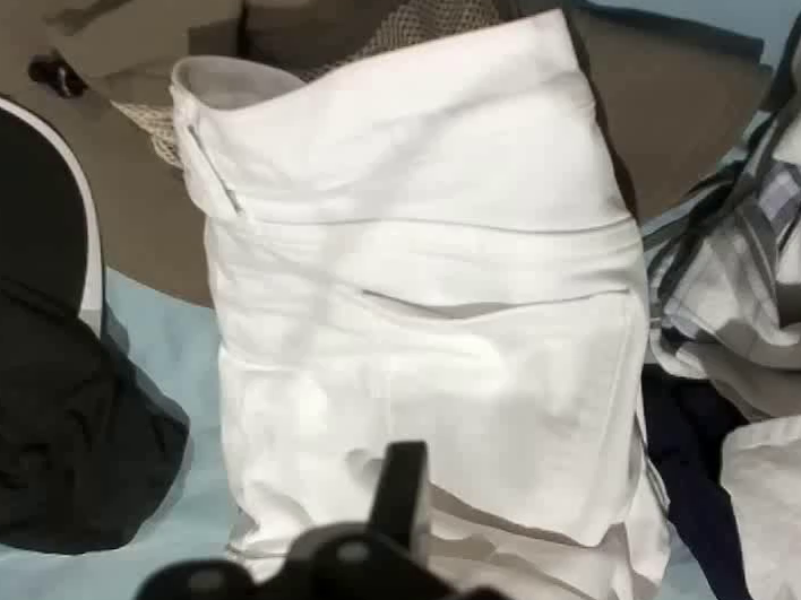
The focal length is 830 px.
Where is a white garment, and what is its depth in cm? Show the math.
Position in the image: (425, 268)
Edges: (219, 380), (646, 325)
Span in the image = sqrt((646 - 219)**2 + (380 - 325)**2) = 431 px
Actual span ~ 18.7 cm
Distance from the camera = focal length * actual span / span in the image = 830 * 18.7 / 431 = 36.0 cm
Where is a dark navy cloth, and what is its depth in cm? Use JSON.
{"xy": [692, 415], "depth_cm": 44.7}
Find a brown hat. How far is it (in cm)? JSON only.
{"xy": [109, 31], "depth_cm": 31.8}
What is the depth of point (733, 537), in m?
0.45
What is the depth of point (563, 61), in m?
0.31
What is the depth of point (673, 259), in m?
0.41
